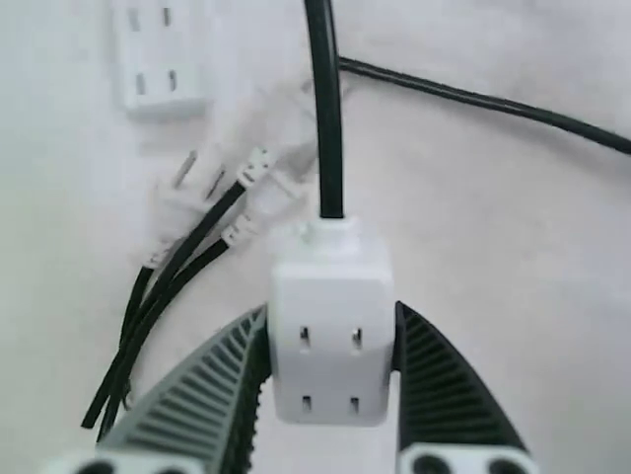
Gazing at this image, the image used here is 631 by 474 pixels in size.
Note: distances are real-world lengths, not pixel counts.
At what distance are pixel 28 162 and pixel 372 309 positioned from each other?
0.569 ft

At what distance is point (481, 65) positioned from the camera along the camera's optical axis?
0.171 metres

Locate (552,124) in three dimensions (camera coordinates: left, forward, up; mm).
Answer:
(-89, 170, 43)

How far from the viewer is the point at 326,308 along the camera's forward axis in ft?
0.352

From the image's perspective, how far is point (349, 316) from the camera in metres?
0.107

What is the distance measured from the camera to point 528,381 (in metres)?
0.188

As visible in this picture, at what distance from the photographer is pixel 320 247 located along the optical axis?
11.1cm

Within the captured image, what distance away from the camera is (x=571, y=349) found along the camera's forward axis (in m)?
0.184

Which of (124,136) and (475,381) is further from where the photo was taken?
(124,136)

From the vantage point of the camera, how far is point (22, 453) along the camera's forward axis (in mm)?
218

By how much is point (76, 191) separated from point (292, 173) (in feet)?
0.310

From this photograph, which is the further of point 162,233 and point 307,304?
point 162,233

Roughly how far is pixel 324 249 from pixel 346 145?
3.26 inches

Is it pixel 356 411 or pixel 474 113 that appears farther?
pixel 474 113

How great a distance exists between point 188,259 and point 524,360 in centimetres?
14.8

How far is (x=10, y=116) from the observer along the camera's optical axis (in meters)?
0.194

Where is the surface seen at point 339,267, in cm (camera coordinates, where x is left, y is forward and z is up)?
(-0.5, 10.7, -0.7)

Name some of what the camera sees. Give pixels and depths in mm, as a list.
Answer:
- white outlet socket (325, 341): 110 mm
